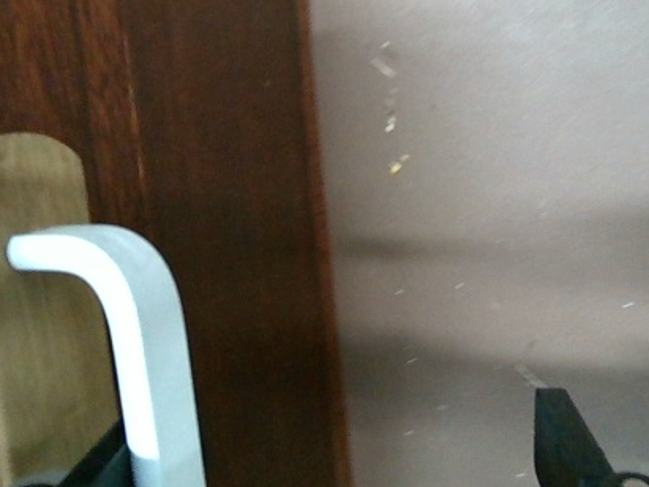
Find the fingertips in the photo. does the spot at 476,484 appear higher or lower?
lower
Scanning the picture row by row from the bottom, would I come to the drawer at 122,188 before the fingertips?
no
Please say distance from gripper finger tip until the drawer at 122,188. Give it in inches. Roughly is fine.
3 in
